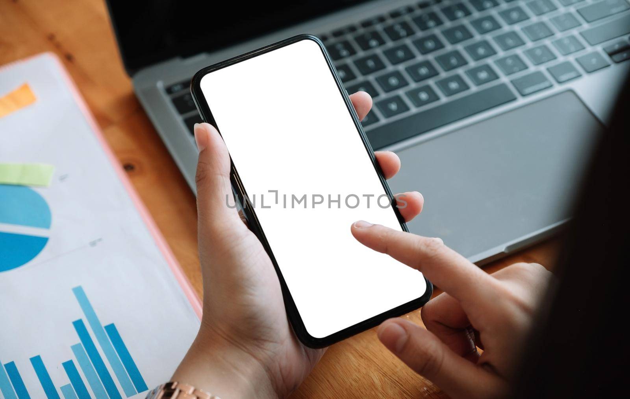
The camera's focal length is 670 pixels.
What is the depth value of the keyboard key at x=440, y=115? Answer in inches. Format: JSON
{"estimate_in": 16.0}
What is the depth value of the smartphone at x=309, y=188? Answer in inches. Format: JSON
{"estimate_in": 13.4}
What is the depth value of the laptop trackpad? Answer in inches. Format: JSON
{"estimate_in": 14.9}
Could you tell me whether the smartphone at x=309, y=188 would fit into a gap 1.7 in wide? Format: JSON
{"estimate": false}
